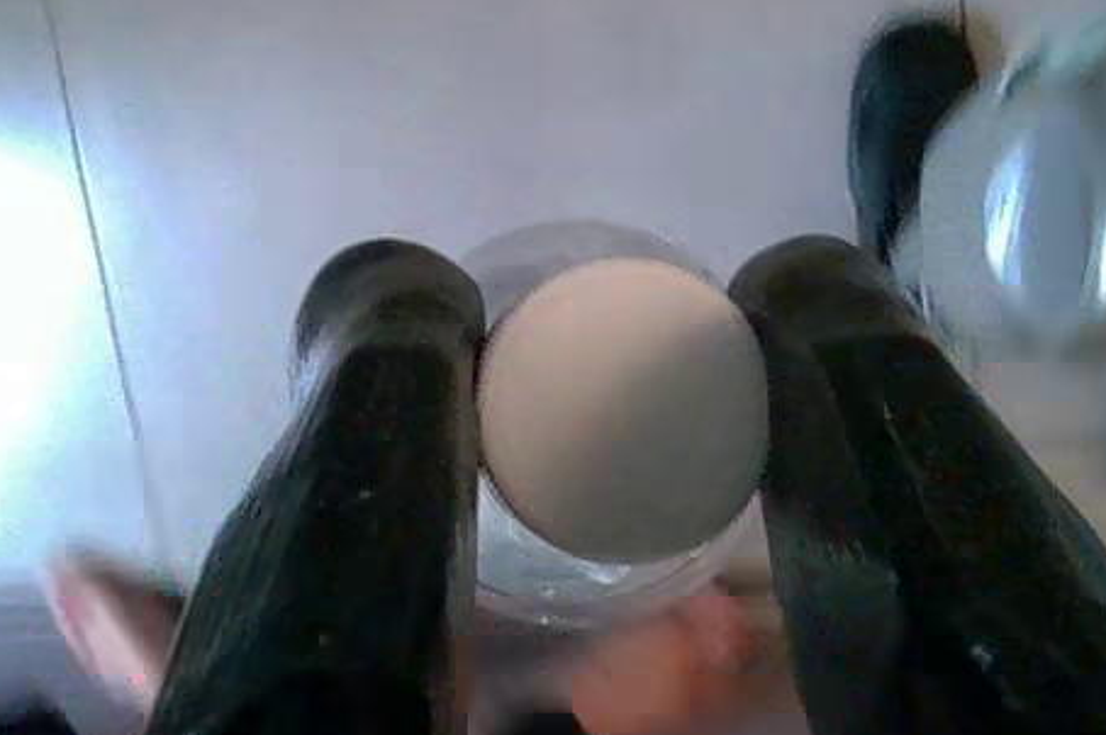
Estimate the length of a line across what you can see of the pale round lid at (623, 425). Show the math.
Physical size ≈ 2.6 cm
Endpoints: (623, 259), (623, 560)
Size in the image = 560 − 259 = 301 px
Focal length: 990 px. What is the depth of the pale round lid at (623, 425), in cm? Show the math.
Distance = focal length × physical size / size in the image = 990 × 2.6 / 301 = 8.6 cm
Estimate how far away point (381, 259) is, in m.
0.093
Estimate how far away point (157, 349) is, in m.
0.728
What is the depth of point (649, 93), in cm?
63.1
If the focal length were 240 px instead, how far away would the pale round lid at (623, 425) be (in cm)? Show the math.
Distance = focal length × physical size / size in the image = 240 × 2.6 / 301 = 2.1 cm
